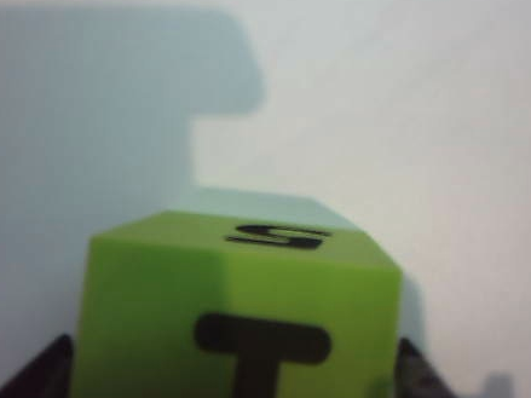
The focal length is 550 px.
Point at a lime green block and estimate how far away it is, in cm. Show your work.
Position in the image: (219, 324)
Endpoints: (81, 319), (396, 319)
Span in pixels = 396 - 81 = 315 px
Actual span ≈ 4.7 cm
Distance = focal length · actual span / span in pixels = 550 · 4.7 / 315 = 8.2 cm
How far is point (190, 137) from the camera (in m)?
0.137
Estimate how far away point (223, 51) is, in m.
0.138
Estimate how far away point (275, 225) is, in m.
0.132
